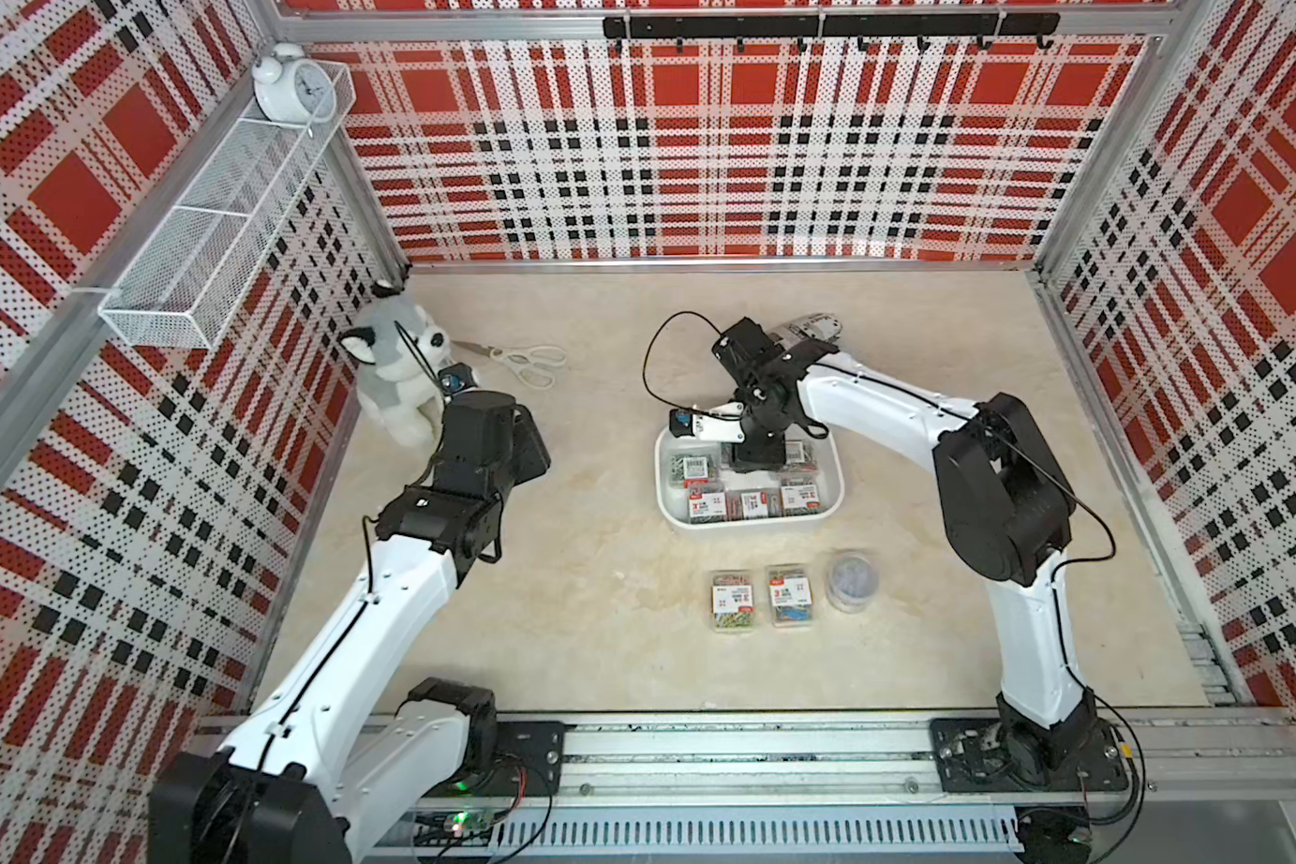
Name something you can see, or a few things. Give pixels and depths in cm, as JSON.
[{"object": "aluminium base rail", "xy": [664, 754], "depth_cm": 76.1}, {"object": "white alarm clock", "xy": [286, 86], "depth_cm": 81.0}, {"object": "white wire mesh shelf", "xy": [184, 288], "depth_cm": 69.6}]
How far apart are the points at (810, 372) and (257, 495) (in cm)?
72.6
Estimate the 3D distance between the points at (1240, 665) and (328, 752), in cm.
101.3
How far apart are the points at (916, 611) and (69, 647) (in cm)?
87.4
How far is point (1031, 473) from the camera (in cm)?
55.6
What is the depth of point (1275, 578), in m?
0.800
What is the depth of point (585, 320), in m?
1.183
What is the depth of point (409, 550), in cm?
54.2
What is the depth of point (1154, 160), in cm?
100.3
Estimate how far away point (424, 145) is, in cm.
108.8
